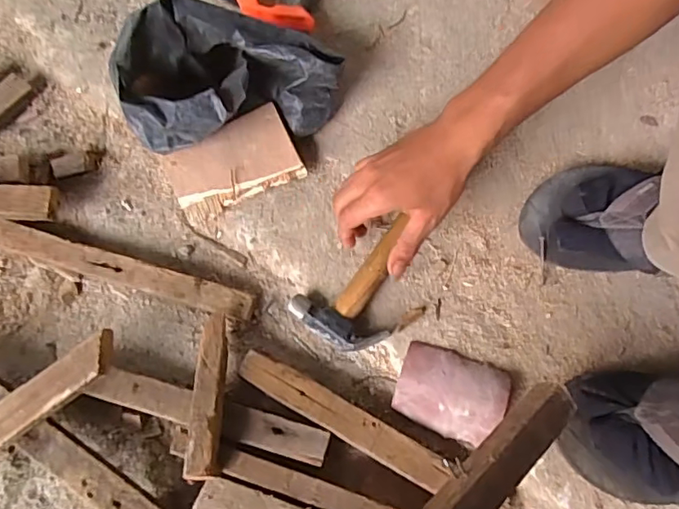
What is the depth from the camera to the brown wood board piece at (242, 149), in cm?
54.1
